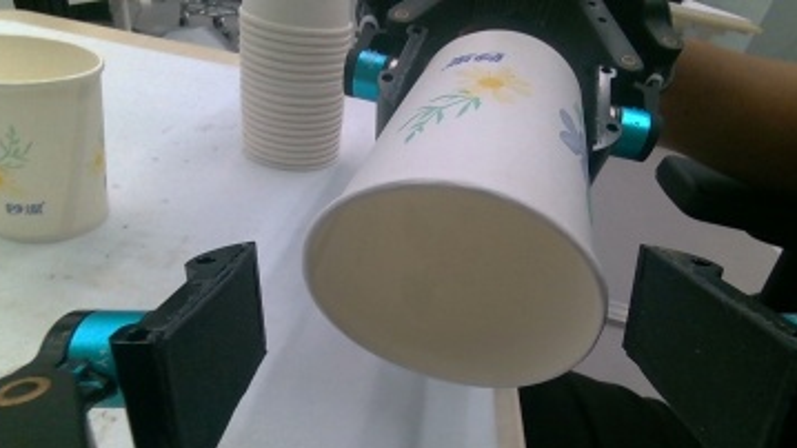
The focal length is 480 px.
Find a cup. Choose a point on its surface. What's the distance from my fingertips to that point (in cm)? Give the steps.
Where the fingertips would meet: pixel (443, 297), depth ~ 11.4 cm
Cup: pixel (18, 118), depth ~ 19.7 cm
Forward = object depth - fingertip depth = 19.7 - 11.4 = 8.3 cm
Right of the fingertips ~ -16.8 cm
Down from the fingertips ~ -6.8 cm
Straight-line distance = sqrt(forward**2 + right**2 + down**2) = sqrt(8.3**2 + (-16.8)**2 + (-6.8)**2) = 19.9 cm
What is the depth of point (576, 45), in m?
0.17
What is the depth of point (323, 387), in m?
0.20
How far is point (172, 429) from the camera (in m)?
0.07
